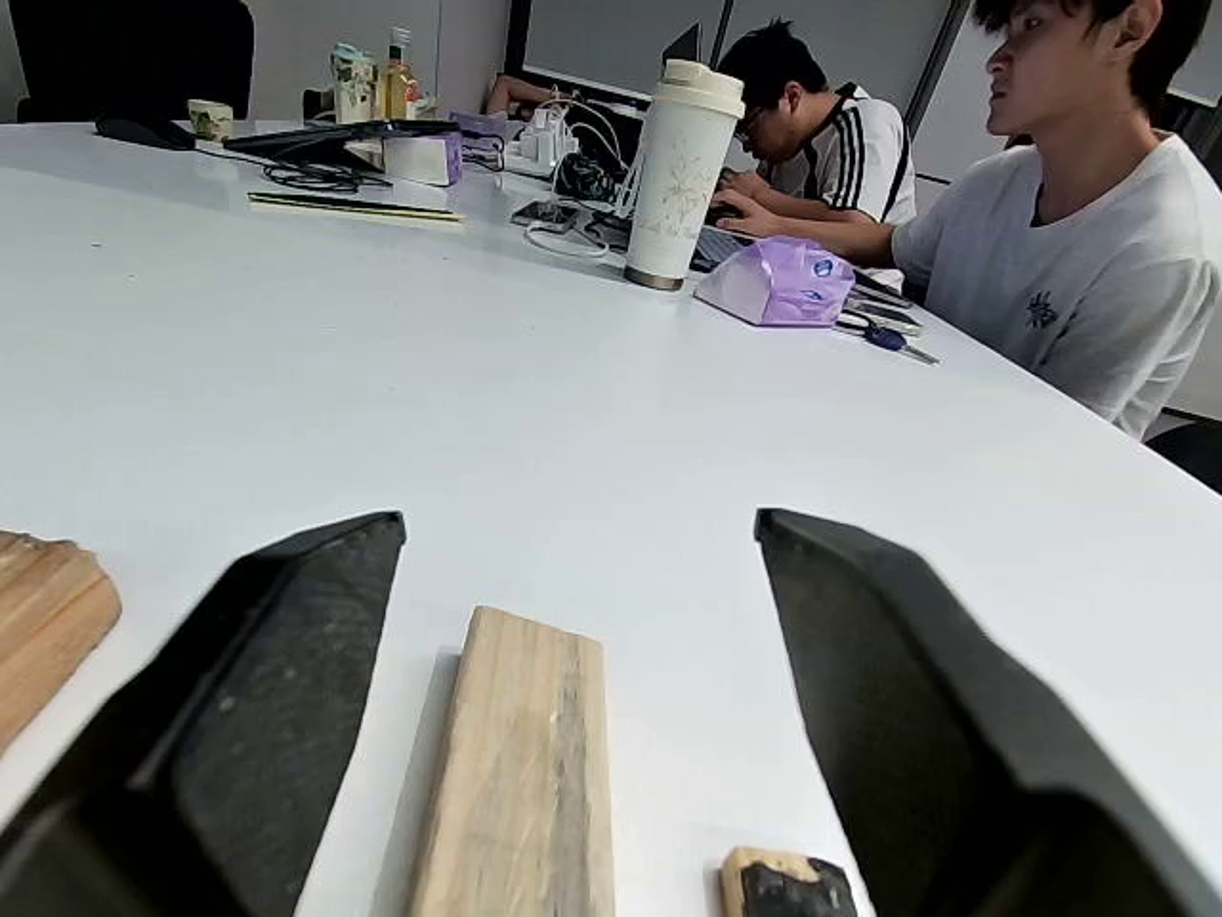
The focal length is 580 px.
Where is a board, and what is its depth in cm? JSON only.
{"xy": [516, 845], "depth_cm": 11.1}
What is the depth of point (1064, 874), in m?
0.047
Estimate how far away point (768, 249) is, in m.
0.528
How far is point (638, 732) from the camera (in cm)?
14.9
